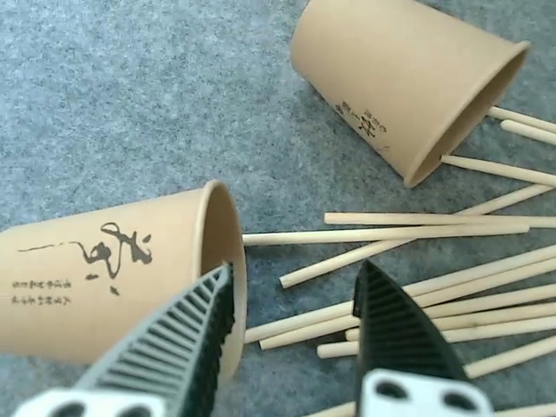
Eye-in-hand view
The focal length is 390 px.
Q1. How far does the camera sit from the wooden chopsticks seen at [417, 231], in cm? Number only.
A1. 17.6

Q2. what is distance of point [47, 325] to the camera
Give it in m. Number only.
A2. 0.128

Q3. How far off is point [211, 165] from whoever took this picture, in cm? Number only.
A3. 19.2

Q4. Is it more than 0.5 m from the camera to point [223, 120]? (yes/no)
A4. no

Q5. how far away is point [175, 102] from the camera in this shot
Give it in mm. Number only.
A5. 200

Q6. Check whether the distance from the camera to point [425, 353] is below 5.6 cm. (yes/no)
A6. no

